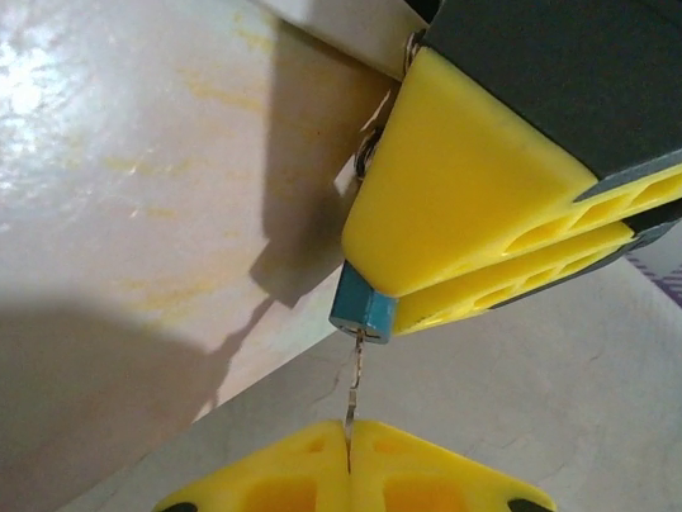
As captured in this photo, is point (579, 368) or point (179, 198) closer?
point (179, 198)

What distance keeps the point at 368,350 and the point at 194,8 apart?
0.733ft

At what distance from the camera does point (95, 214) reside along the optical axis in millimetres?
65

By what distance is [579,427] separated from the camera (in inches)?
12.37

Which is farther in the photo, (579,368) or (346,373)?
(579,368)

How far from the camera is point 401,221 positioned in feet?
0.27

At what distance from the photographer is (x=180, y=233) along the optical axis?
0.258 ft

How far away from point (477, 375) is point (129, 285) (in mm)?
261

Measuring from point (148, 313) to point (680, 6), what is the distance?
0.10m

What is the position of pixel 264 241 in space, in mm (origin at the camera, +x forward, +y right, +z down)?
(97, -15, -3)

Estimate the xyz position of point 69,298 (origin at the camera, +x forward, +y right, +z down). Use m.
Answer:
(0.068, -0.037, 0.006)

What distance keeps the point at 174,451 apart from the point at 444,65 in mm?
168

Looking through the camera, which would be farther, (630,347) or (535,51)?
(630,347)

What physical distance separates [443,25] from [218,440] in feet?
0.57

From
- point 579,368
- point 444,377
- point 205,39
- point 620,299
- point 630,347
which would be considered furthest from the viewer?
point 620,299

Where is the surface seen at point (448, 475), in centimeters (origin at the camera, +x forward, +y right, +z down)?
(7.0, 1.5, 3.1)

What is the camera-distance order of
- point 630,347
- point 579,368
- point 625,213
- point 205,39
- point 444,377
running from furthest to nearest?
1. point 630,347
2. point 579,368
3. point 444,377
4. point 625,213
5. point 205,39

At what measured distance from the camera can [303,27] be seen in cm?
7.8

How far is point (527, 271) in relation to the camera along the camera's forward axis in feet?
0.34

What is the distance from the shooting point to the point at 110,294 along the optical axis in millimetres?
73

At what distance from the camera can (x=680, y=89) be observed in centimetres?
7.4

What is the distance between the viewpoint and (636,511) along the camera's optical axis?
0.29m

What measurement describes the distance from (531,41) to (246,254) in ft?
0.20
